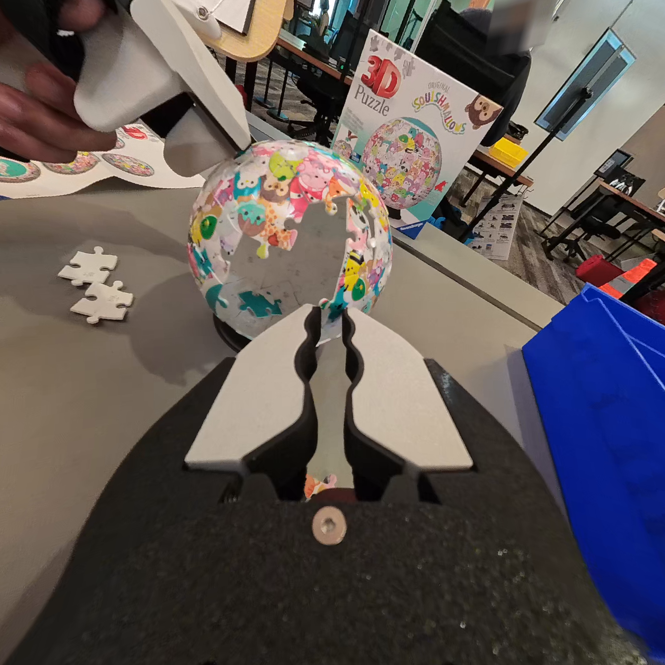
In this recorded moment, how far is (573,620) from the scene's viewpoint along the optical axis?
40 mm

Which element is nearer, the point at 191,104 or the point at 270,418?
the point at 270,418

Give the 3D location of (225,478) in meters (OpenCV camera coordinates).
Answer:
(-0.023, 0.031, 0.060)

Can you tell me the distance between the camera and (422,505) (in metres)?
0.052

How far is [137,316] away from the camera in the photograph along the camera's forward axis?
0.193 metres

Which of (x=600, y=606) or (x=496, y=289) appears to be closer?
(x=600, y=606)

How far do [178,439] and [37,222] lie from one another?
25.9 centimetres

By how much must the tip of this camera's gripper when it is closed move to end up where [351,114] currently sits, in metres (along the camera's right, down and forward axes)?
(0.027, -0.304, 0.258)

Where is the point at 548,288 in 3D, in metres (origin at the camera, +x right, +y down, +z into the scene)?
(2.110, -0.427, 2.721)

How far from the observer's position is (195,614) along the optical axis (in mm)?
40

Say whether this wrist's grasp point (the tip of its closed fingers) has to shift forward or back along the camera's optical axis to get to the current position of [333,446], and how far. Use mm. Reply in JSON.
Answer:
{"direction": "forward", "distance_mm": 44}

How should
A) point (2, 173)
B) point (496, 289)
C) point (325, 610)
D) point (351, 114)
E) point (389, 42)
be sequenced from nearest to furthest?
point (325, 610) → point (2, 173) → point (389, 42) → point (351, 114) → point (496, 289)

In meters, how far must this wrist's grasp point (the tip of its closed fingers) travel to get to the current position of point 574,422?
0.260

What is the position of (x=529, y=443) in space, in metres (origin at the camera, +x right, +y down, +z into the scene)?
(0.184, 0.104, 0.261)

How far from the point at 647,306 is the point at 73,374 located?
16.342 ft

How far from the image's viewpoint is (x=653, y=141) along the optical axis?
181.32 inches

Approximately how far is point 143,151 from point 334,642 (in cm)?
44.8

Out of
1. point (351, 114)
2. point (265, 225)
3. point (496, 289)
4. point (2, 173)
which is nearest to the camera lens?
point (265, 225)

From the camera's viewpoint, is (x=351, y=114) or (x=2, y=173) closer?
(x=2, y=173)

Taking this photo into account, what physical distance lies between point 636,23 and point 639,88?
81.3 cm

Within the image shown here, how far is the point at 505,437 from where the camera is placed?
2.71 inches

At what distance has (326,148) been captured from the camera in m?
0.152

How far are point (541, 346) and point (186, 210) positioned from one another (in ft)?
1.411

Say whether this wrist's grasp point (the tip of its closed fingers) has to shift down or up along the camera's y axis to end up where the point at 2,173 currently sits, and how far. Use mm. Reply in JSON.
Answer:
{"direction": "up", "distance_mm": 120}

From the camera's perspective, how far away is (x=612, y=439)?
21.4 cm

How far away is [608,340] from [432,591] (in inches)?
12.38

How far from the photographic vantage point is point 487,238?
208.1 centimetres
